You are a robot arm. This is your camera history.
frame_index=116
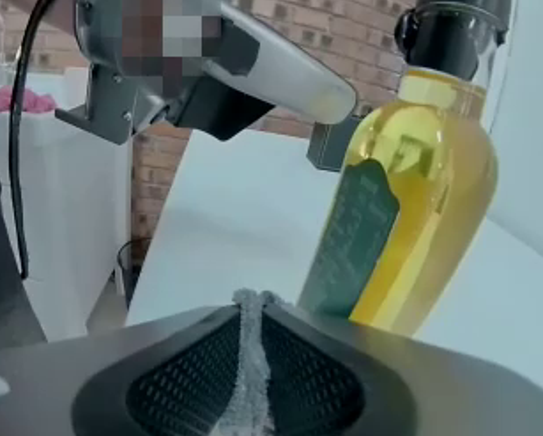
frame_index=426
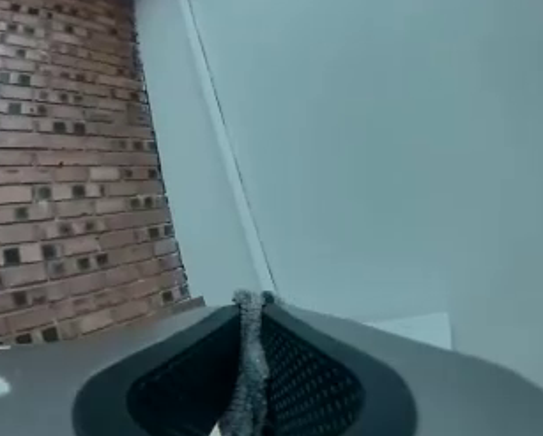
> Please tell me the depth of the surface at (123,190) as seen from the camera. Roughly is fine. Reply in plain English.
86 centimetres.
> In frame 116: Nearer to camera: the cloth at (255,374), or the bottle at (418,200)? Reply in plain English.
The bottle, I think.
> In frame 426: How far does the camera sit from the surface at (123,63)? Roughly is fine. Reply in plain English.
It's about 93 centimetres away.
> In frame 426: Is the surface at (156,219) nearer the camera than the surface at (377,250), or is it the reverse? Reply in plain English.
Closer: the surface at (377,250)
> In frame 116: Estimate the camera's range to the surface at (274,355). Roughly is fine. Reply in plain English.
Approximately 10 centimetres.
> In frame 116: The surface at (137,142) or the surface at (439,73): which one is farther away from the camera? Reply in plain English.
That would be the surface at (137,142).
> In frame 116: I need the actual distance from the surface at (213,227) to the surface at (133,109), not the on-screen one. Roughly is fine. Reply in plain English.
I'd say 16 centimetres.
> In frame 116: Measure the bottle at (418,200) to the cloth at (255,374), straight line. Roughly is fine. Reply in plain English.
That's roughly 9 centimetres.
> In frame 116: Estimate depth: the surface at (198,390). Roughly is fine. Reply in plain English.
Around 8 centimetres.
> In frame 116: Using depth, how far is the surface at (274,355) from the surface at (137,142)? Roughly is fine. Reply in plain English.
About 80 centimetres apart.
